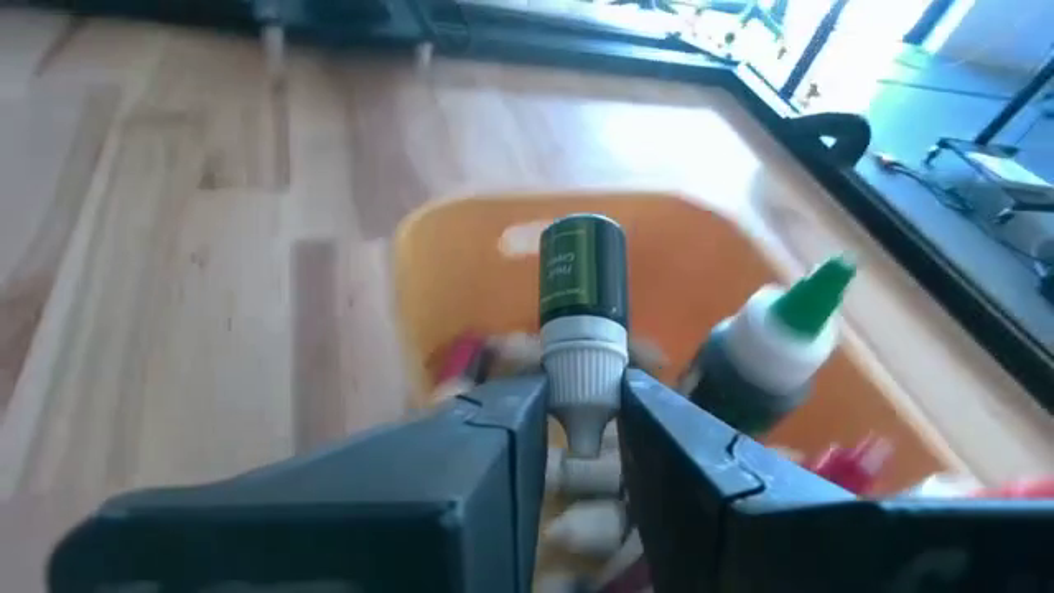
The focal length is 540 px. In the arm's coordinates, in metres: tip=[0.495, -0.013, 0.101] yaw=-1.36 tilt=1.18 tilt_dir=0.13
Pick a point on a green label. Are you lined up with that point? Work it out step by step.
Green label: pixel (583, 280)
Going straight down, the gripper lands at: (590, 387)
Gap right in the picture ≈ -0.005 m
Gap up in the picture ≈ 0.015 m
Picture right, in the arm's axes = (cos(yaw), sin(yaw)) = (cos(-1.36), sin(-1.36)) = (0.209, -0.978)
Picture up, in the arm's axes = (-sin(yaw), cos(yaw)) = (0.978, 0.209)
Move = gap right * picture right + gap up * picture up = -0.005 * (0.209, -0.978) + 0.015 * (0.978, 0.209) = (0.014, 0.008) m
Goal = tip + move = (0.495, -0.013) + (0.014, 0.008) = (0.509, -0.005) m
Distance to move = sqrt(0.014^2 + 0.008^2) = 0.016 m
Lined up (within 0.02 m)? 0.016 < 0.02, so yes
